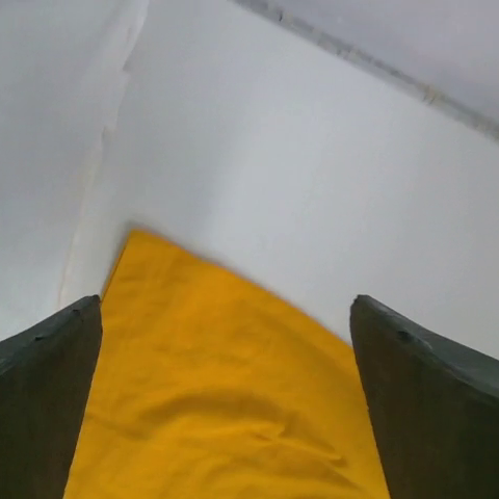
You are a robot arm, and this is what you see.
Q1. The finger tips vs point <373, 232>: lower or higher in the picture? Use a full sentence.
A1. In the picture, the finger tips appear lower than point <373, 232>.

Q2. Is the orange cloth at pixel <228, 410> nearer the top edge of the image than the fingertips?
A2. No.

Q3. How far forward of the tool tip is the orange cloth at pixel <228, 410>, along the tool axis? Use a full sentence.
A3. Counting only the direction the gripper points, the orange cloth at pixel <228, 410> is ahead of the jaw tips by 0.5 inches.

